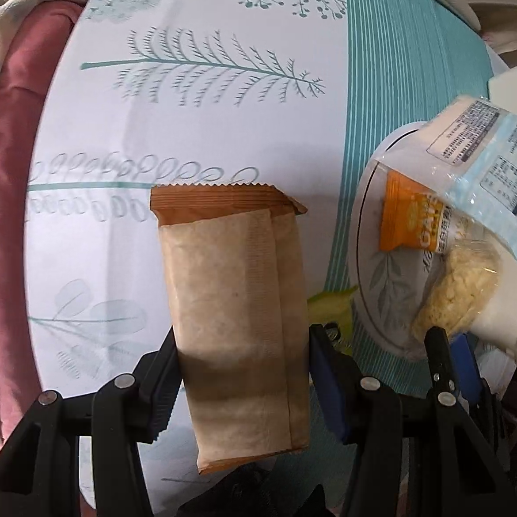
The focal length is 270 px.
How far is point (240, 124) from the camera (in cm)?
14.7
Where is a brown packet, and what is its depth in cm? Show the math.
Pixel: (232, 252)
Opposite edges: (174, 331), (306, 307)
Apparent size = √((306 - 174)² + (331 - 307)²) = 134 px
Actual size ≈ 5.1 cm
Depth = focal length × actual size / apparent size = 270 × 5.1 / 134 = 10.3 cm
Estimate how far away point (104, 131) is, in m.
0.135
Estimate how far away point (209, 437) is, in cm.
10.1
